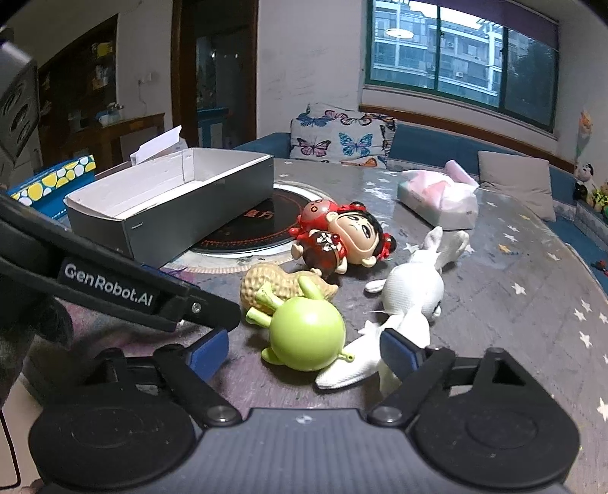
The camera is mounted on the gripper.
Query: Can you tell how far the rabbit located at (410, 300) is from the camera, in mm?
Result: Around 196 mm.
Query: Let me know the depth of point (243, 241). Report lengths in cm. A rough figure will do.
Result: Around 35 cm.
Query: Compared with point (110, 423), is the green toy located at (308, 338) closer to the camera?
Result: No.
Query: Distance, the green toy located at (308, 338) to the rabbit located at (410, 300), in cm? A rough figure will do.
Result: Around 8 cm.
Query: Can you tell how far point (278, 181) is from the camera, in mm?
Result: Around 544 mm.
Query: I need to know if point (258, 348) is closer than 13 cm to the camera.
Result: No.
